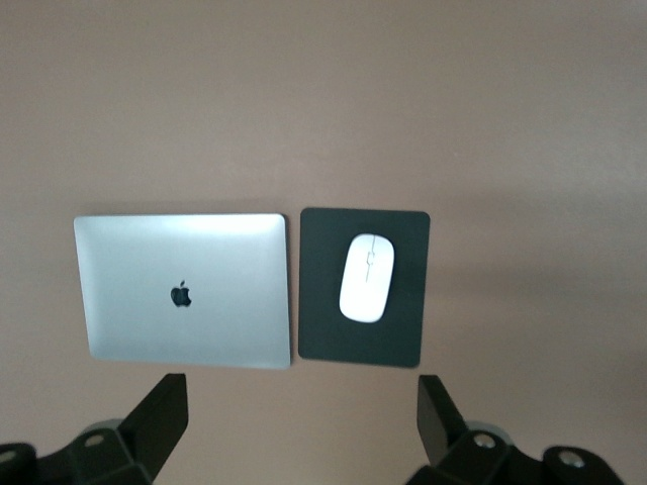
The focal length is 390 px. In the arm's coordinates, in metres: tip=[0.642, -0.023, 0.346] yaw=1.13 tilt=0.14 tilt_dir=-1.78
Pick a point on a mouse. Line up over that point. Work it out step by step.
Mouse: at (371, 255)
Spot straight below the gripper: (354, 265)
Error right in the image ≈ 0.022 m
Error up in the image ≈ 0.012 m
Image right, in the arm's axes = (cos(yaw), sin(yaw)) = (cos(1.13), sin(1.13)) = (0.427, 0.904)
Image up, in the arm's axes = (-sin(yaw), cos(yaw)) = (-0.904, 0.427)
Move = error right × image right + error up × image up = 0.022 × (0.427, 0.904) + 0.012 × (-0.904, 0.427) = (-0.001, 0.025) m
Goal = tip + move = (0.642, -0.023) + (-0.001, 0.025) = (0.641, 0.002) m
Length of the move = √((-0.001)² + 0.025²) = 0.025 m
Already lined up (within 0.02 m)? 0.025 ≥ 0.02, so no
